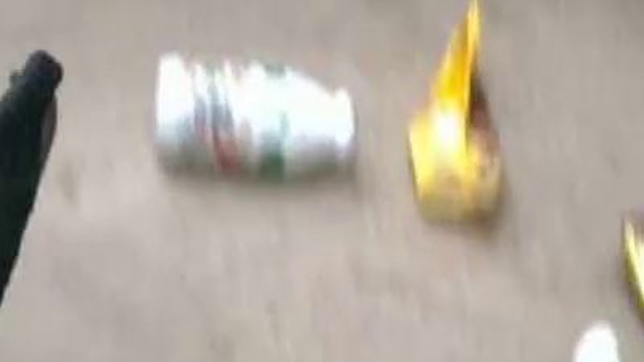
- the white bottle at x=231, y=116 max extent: 5 inches.
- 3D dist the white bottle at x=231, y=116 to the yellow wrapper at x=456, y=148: 7 inches.
